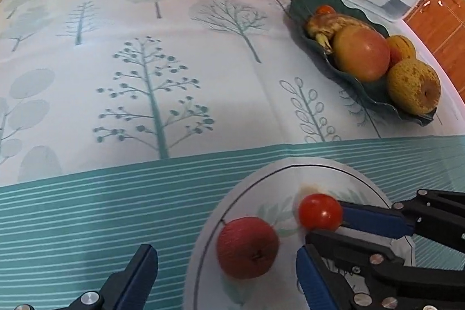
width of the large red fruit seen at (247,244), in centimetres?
3.2

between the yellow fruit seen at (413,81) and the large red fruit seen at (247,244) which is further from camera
yellow fruit

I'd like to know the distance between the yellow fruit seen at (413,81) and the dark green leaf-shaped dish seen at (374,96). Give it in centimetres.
5.1

